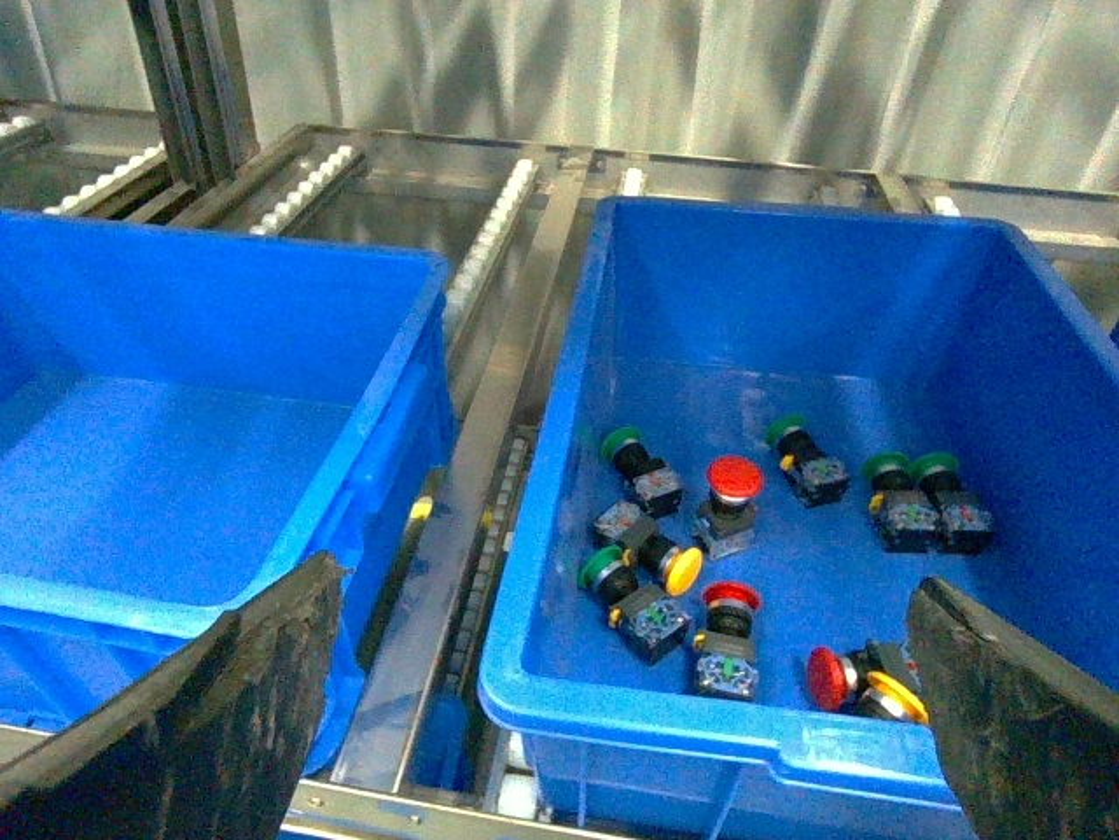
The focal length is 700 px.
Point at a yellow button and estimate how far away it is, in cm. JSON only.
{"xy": [686, 567], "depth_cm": 47.9}
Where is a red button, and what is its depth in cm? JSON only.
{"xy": [736, 476], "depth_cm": 53.5}
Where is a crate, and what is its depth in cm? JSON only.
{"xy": [918, 336], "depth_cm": 66.3}
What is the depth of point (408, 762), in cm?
36.3
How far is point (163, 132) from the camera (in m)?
0.905
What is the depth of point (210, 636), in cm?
7.5
